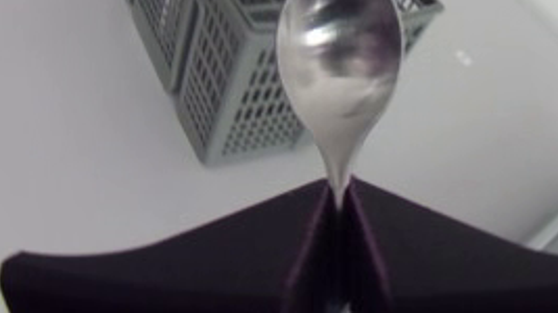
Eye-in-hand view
A string stretched from the point at column 53, row 7 to the point at column 113, row 53 would measure 0.071 m.
The camera sees the point at column 63, row 51 at a depth of 0.318 m.
Looking through the camera, the point at column 86, row 193 is about 0.267 m away.
Measured from the camera, the point at column 126, row 3 is 0.364 m away.
Comparing the point at column 9, row 167 and the point at column 53, row 7, the smaller distance from the camera belongs to the point at column 9, row 167.
The point at column 63, row 51 and the point at column 126, row 3 sit about 0.076 m from each other.
The distance from the camera to the point at column 299, row 147 is 0.332 m.
